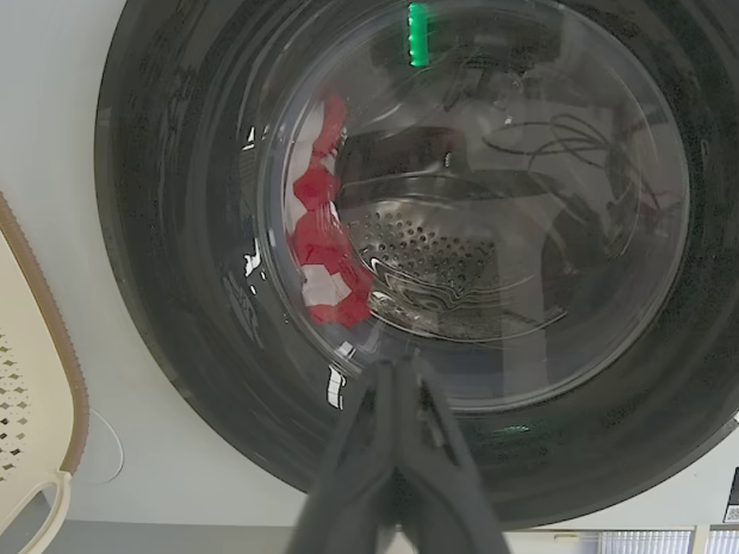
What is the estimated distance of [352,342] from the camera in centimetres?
45.6

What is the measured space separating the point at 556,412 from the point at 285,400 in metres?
0.192

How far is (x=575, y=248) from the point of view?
0.405 metres

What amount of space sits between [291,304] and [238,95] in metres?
0.153

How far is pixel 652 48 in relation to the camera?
314 millimetres

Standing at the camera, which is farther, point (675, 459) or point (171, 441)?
point (171, 441)

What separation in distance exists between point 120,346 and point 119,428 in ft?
0.285

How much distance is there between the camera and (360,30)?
14.06 inches

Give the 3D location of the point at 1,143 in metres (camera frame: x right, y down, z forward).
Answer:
(-0.247, -0.090, 0.405)

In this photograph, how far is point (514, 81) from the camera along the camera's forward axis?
377mm

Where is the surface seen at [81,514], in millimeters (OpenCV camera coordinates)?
(-275, 229, 576)

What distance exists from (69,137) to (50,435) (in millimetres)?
224

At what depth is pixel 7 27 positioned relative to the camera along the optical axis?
369 mm

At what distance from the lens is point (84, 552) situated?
64.5 centimetres

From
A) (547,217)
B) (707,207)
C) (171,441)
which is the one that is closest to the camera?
(707,207)

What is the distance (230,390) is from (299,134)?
0.184m

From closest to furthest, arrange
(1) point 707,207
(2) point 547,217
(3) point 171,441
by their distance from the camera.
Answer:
(1) point 707,207 < (2) point 547,217 < (3) point 171,441

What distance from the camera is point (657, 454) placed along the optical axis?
389 mm

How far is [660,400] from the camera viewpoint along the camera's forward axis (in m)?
0.383

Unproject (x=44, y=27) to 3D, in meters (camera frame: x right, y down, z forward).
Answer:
(-0.199, -0.153, 0.365)

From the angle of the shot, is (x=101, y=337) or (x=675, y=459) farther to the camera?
(x=101, y=337)

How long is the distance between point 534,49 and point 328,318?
23.7 centimetres
